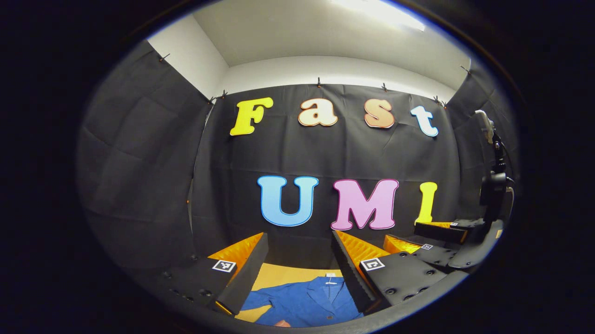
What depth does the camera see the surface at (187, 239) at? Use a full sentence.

The surface at (187, 239) appears at a camera distance of 69.8 cm.

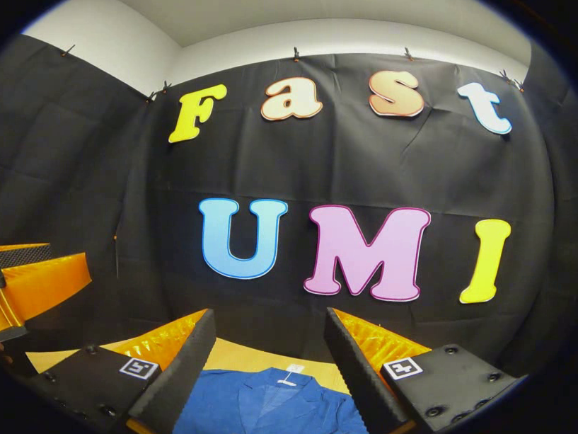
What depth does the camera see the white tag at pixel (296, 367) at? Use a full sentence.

The white tag at pixel (296, 367) appears at a camera distance of 59.8 cm.

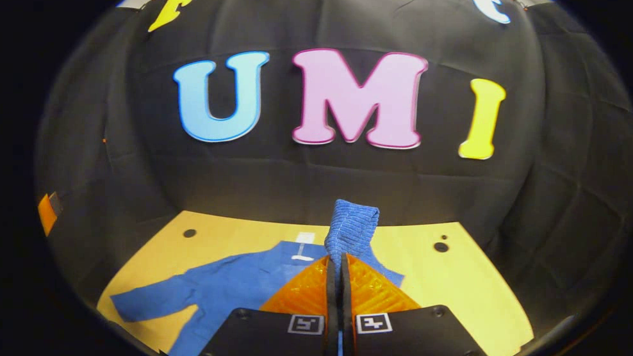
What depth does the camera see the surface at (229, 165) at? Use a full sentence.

The surface at (229, 165) appears at a camera distance of 62.9 cm.

